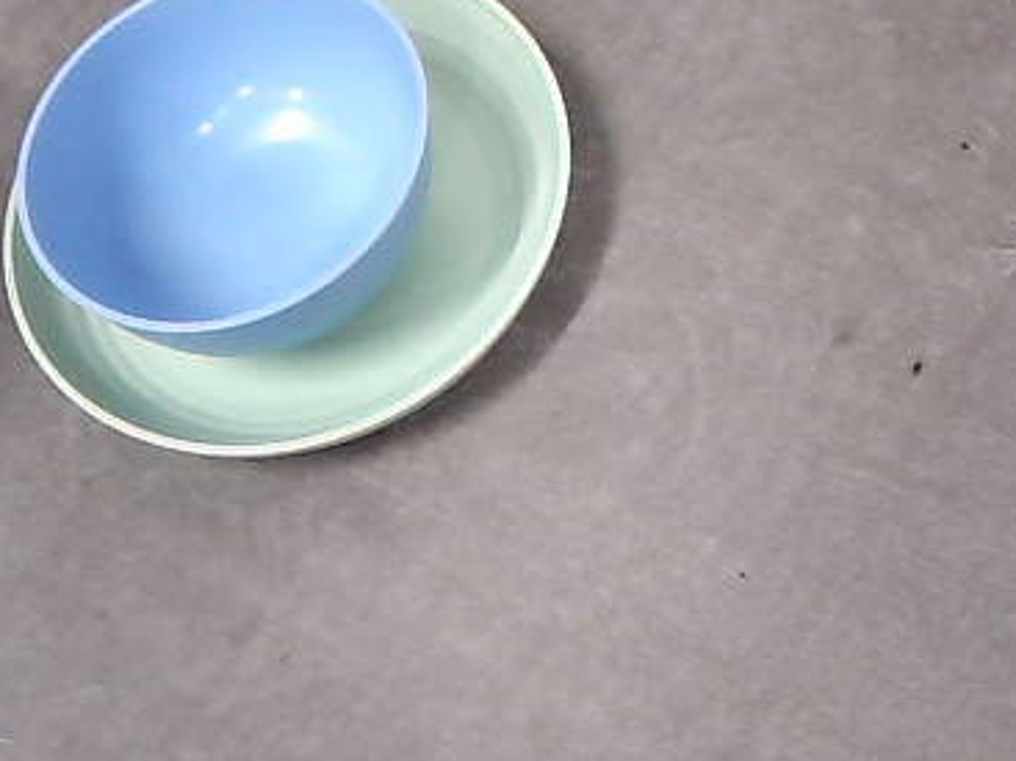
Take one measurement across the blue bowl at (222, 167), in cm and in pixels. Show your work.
Physical span ≈ 13.1 cm
Opposite edges: (20, 160), (427, 160)
Apparent span = 427 − 20 = 407 px
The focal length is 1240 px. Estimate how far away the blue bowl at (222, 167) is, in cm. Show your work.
Distance = focal length × physical span ÷ apparent span = 1240 × 13.1 ÷ 407 = 39.9 cm
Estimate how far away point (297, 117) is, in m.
0.436
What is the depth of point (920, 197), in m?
0.406
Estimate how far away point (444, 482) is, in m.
0.399
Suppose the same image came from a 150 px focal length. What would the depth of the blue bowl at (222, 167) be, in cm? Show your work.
Distance = focal length × physical span ÷ apparent span = 150 × 13.1 ÷ 407 = 4.8 cm
